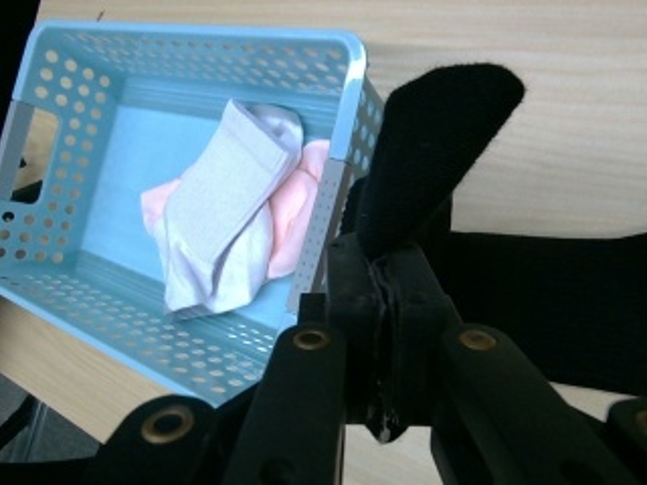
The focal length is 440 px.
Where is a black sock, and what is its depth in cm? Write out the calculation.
Pixel: (591, 300)
Edges: (586, 240), (592, 387)
Size in pixels = √((592 − 586)² + (387 − 240)²) = 147 px
True size ≈ 7.8 cm
Distance = focal length × true size / size in pixels = 440 × 7.8 / 147 = 23.3 cm
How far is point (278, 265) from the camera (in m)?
0.30
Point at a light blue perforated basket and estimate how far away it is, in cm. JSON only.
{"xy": [136, 83], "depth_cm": 39.9}
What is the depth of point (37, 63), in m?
0.34
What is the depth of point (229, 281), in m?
0.32
